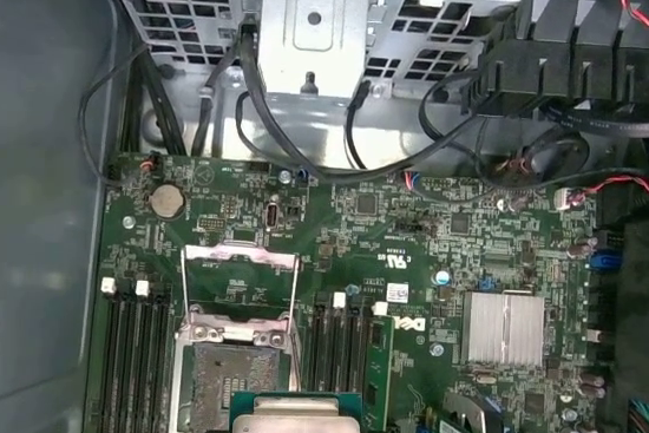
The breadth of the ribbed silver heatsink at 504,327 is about 4.7 centimetres.
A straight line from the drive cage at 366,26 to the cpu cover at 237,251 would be 14.1 centimetres long.
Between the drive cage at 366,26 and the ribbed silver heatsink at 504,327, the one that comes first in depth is the drive cage.
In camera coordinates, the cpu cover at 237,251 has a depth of 28.8 centimetres.
